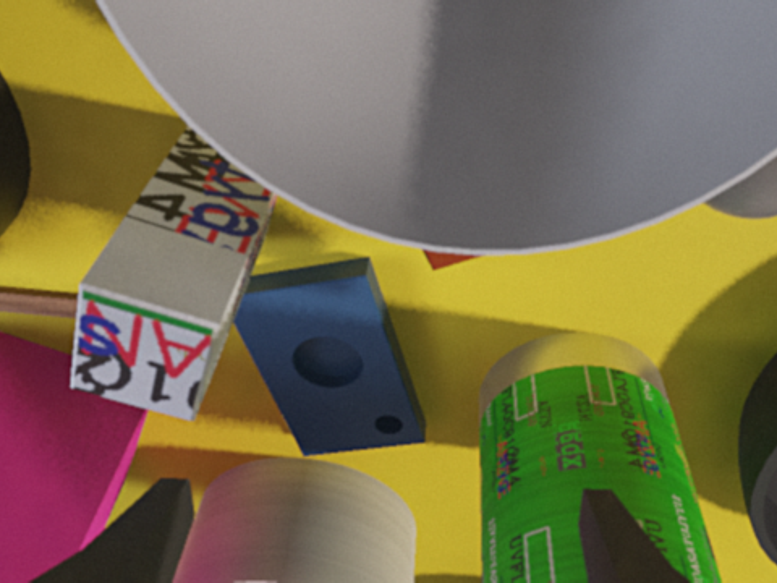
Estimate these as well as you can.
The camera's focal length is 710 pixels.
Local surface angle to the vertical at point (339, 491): 1°
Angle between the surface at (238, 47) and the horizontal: 71°
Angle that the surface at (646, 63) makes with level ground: 58°
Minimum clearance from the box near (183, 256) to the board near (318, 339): 1.2 centimetres
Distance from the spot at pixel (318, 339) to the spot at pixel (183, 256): 8.6 centimetres
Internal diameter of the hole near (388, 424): 1.0 centimetres
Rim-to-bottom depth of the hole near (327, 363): 0.5 centimetres
